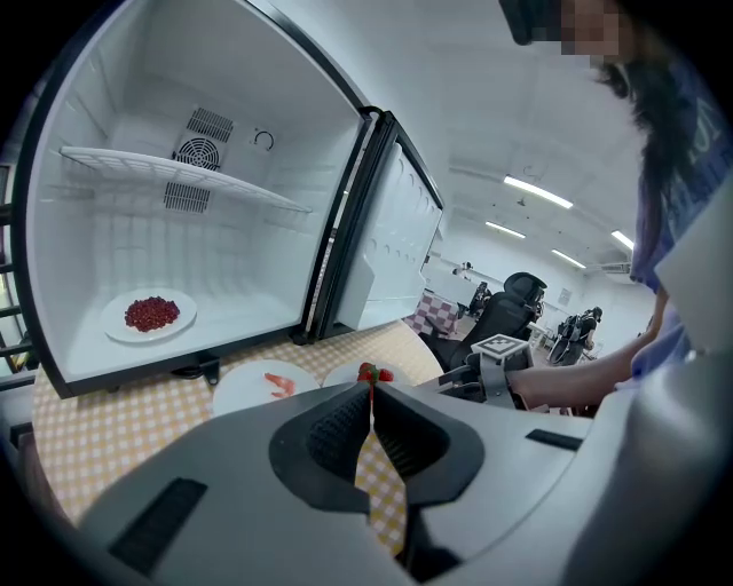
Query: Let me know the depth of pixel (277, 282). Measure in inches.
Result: roughly 13.9 inches
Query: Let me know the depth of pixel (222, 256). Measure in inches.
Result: roughly 12.8 inches
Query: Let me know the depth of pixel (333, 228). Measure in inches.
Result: roughly 11.9 inches
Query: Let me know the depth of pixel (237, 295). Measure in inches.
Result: roughly 12.7 inches
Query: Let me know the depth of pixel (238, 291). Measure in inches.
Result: roughly 13.6 inches
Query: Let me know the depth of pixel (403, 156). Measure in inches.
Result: roughly 11.9 inches
